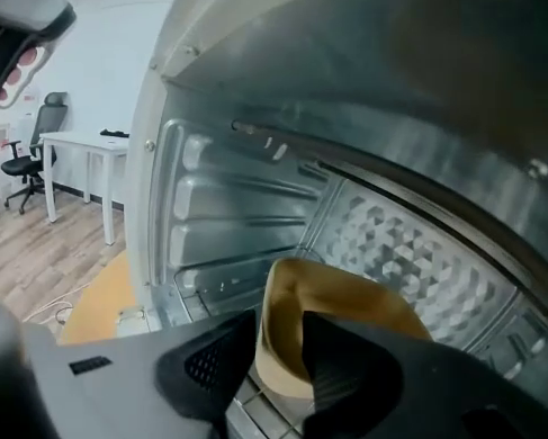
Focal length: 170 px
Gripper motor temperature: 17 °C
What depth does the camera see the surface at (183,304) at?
about 120 millimetres
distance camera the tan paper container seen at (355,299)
about 138 millimetres
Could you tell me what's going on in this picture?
A gripper with dark fingers is at a tan, curved object inside a shiny metal oven-like compartment with a wire rack. Beyond the opening on the left is a bright room with a white table, an office chair and a wood-look floor.
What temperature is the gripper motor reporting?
The gripper motor is reporting 17 °C.
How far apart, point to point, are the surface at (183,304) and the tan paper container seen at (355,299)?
about 151 millimetres
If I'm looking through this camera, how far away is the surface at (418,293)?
about 169 millimetres
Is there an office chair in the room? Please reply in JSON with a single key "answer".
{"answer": "yes"}
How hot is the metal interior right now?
Can't tell from the photo.
